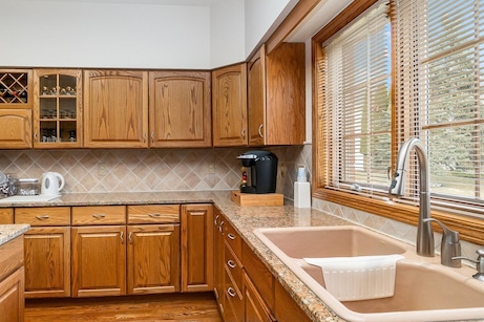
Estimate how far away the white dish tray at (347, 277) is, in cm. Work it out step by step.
Opposite edges: (304, 262), (402, 258)
Real span ~ 33.5 cm
Span in pixels = sqrt((402 - 304)**2 + (262 - 258)**2) = 98 px
Focal length ~ 310 px
Distance = focal length * real span / span in pixels = 310 * 33.5 / 98 = 106.0 cm
